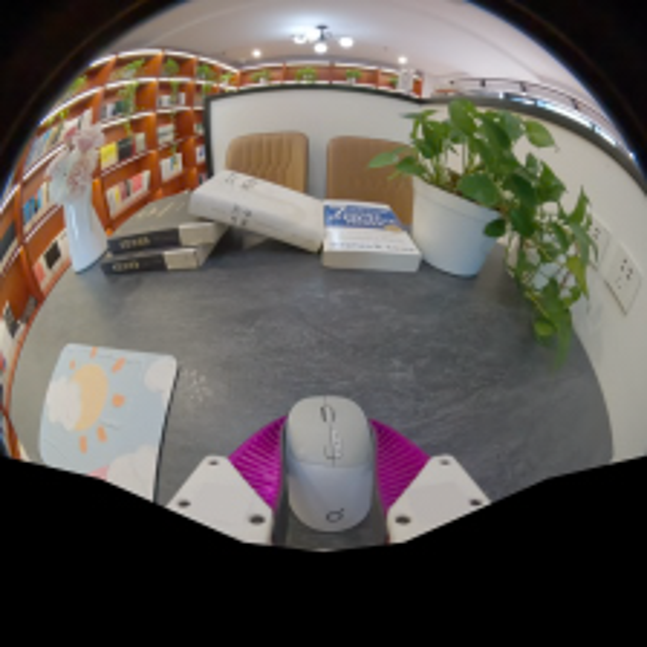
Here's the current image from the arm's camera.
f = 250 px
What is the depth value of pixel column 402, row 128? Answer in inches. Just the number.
38.1

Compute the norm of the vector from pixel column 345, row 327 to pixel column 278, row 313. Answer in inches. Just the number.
3.0

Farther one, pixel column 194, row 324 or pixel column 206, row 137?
pixel column 206, row 137

